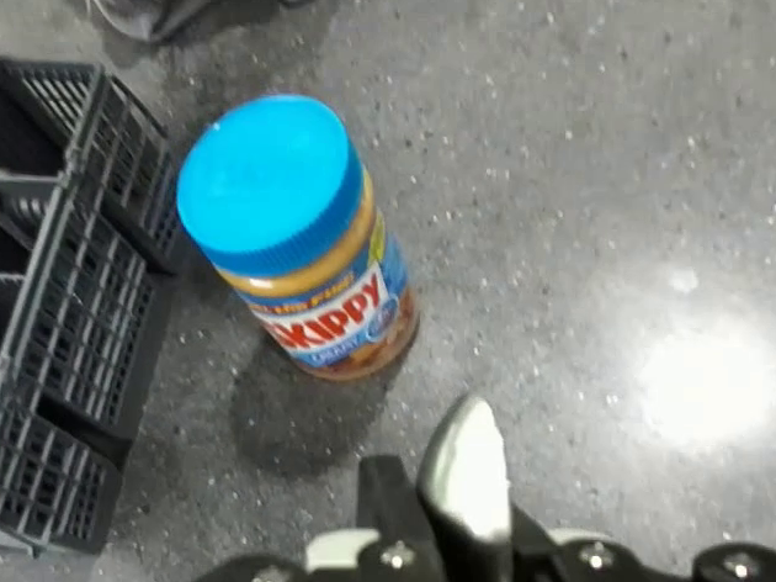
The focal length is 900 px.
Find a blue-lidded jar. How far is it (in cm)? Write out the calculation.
Pixel: (269, 183)
Edges: (225, 280), (375, 205)
Size in pixels = √((375 − 225)² + (280 − 205)²) = 168 px
Actual size ≈ 6.4 cm
Distance = focal length × actual size / size in pixels = 900 × 6.4 / 168 = 34.3 cm
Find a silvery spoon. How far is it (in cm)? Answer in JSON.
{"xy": [469, 467], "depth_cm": 15.5}
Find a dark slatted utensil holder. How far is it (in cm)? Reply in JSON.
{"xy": [84, 319], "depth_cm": 42.0}
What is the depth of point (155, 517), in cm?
45.9
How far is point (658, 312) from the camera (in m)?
0.403
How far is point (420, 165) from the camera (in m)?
0.469
